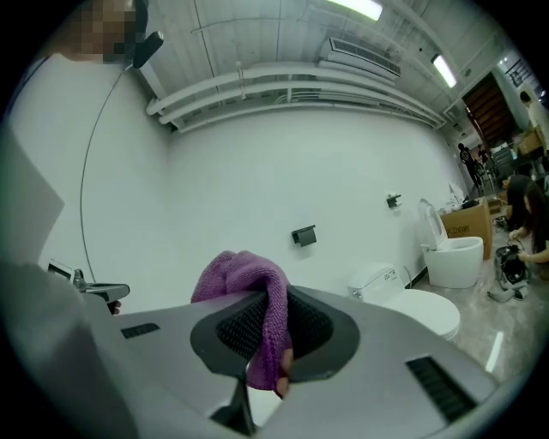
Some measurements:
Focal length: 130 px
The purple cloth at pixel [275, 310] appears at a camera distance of 3 inches.
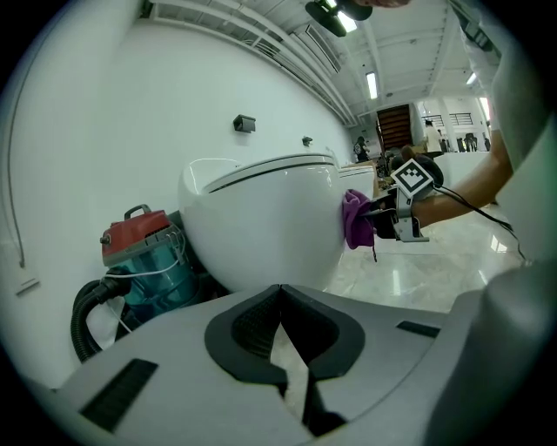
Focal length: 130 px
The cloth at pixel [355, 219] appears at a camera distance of 12 inches.
